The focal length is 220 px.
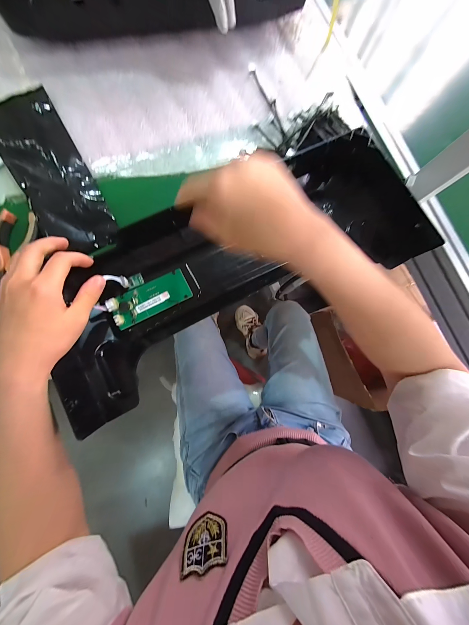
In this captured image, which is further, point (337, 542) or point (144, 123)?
point (144, 123)

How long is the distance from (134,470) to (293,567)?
3.470 ft

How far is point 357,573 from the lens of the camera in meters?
0.122

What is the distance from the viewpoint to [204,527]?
0.220m

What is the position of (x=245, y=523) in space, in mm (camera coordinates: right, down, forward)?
(10, 201, 211)

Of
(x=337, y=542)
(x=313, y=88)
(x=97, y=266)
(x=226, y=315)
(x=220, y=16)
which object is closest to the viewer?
(x=337, y=542)

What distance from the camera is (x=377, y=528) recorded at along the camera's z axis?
0.167 m

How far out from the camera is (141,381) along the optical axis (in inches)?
41.36

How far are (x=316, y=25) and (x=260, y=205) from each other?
53.5 centimetres

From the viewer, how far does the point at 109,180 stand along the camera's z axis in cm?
34.0

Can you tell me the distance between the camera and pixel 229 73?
39.5 centimetres

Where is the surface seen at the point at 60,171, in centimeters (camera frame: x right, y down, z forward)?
(-25.8, -21.0, 32.8)

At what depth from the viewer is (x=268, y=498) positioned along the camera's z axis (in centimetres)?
22.6

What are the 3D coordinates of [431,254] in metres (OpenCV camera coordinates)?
(0.382, -0.111, 0.428)

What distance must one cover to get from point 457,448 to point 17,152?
622mm

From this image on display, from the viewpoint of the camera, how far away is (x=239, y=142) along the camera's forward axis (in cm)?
38.0

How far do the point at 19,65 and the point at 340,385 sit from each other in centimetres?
118.6

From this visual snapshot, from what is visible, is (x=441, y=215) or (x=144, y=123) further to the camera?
(x=441, y=215)

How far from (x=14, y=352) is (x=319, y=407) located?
1.733 ft

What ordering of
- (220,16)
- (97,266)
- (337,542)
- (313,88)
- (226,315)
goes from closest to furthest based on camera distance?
(337,542)
(97,266)
(220,16)
(313,88)
(226,315)

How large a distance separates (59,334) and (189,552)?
23.9cm

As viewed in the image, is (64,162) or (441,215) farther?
(441,215)

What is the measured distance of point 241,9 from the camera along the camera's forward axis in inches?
15.88
